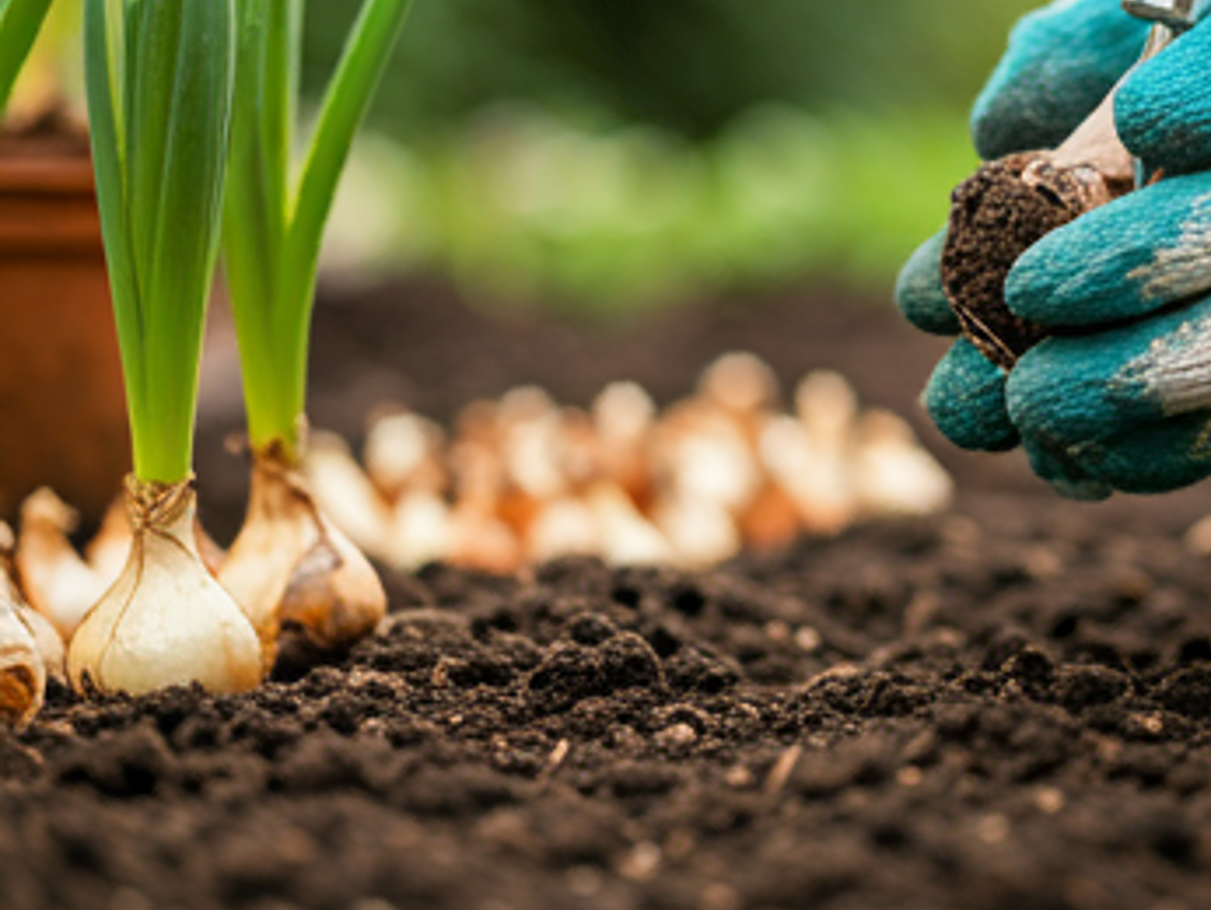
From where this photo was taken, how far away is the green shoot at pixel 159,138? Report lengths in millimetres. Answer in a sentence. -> The camera is separated from the green shoot at pixel 159,138 by 574 millimeters.
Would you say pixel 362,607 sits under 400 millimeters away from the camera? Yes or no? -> No
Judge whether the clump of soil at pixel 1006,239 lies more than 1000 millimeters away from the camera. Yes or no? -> No
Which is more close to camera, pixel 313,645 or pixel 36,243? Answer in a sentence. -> Pixel 313,645 and pixel 36,243 differ in depth, and the closer of them is pixel 313,645.
